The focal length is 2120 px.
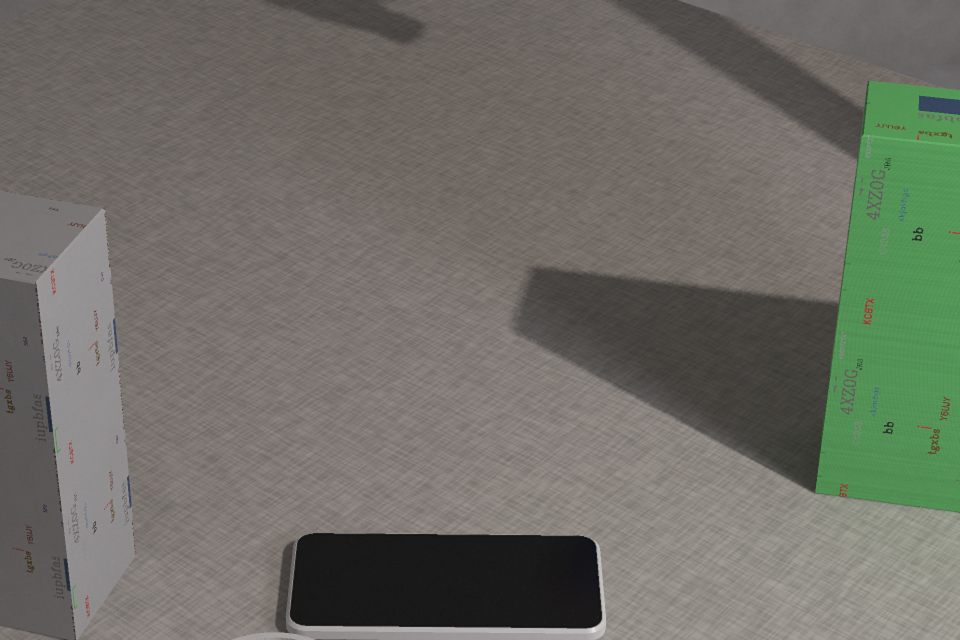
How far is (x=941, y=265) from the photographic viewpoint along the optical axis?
3.381ft

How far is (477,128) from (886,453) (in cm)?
46.4

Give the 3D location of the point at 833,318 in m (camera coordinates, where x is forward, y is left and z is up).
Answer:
(1.262, -0.210, 0.001)

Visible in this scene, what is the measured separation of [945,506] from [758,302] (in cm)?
21.5

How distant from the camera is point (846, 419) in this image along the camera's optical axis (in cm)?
108.9

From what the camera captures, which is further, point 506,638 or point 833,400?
point 833,400

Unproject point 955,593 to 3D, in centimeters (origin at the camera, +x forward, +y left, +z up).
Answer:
(105.1, -23.5, -13.5)

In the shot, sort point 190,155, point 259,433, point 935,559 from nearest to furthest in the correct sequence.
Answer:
point 935,559
point 259,433
point 190,155

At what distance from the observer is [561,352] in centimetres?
122.6

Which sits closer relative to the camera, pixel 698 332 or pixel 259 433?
pixel 259 433

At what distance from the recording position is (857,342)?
3.487 feet

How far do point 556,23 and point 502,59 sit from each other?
76 millimetres

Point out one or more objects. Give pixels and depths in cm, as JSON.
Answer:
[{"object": "phone", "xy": [445, 587], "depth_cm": 103.5}]

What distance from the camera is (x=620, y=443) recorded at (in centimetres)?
115.2

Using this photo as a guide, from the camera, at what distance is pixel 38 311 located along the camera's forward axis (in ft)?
2.978

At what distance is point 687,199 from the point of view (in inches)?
54.29

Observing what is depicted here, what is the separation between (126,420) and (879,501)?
1.336 ft

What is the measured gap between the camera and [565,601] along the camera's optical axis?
1028mm
